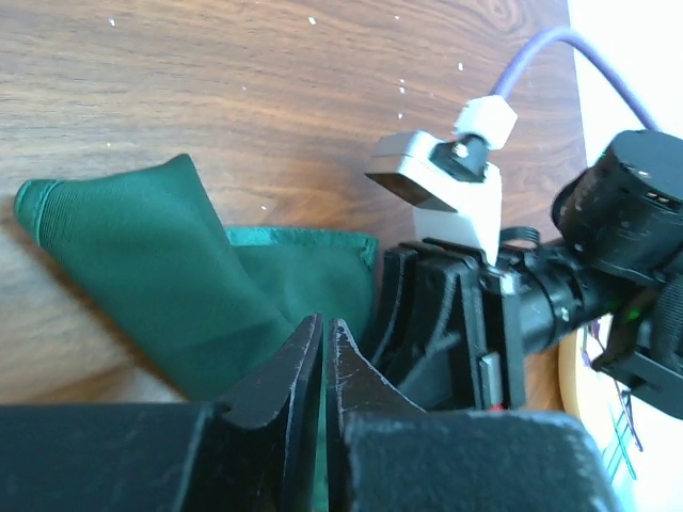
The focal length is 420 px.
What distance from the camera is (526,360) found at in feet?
1.354

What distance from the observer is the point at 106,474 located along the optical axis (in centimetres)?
3.0

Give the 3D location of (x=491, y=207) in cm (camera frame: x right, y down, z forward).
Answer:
(6.7, -2.4, 19.5)

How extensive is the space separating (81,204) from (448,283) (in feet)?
0.464

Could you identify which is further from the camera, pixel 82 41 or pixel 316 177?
pixel 316 177

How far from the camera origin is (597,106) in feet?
2.043

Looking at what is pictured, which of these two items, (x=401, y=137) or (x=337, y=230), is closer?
(x=401, y=137)

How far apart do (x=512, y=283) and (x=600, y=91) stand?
1.947ft

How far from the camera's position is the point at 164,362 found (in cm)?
15.9

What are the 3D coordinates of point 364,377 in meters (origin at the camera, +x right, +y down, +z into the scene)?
(0.004, 0.026, 0.092)

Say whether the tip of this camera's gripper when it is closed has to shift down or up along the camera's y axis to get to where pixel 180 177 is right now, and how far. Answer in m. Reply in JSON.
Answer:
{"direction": "up", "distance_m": 0.056}

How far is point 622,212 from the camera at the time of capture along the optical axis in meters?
0.191

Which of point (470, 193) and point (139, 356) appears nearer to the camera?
point (139, 356)

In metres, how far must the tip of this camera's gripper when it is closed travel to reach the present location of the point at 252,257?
0.065

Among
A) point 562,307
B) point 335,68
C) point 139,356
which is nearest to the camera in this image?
point 139,356

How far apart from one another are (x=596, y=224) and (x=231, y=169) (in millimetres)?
180

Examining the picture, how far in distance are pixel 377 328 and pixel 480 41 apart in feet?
0.997

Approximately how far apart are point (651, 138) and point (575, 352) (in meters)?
0.307

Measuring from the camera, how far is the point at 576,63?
593 millimetres

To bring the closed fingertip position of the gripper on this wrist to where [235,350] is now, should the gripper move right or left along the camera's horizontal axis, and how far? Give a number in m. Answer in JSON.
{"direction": "left", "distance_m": 0.038}

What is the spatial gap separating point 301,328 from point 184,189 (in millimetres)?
75

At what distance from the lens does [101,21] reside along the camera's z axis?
156 mm

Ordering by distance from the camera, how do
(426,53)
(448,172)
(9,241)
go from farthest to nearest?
(426,53) → (448,172) → (9,241)

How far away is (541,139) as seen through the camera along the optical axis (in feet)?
1.559

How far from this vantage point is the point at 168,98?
173 mm

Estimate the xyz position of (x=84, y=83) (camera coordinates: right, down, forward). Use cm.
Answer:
(-9.7, -6.5, 15.1)

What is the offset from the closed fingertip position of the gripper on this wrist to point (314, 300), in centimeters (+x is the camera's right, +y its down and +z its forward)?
(-1.0, -0.3, 7.4)
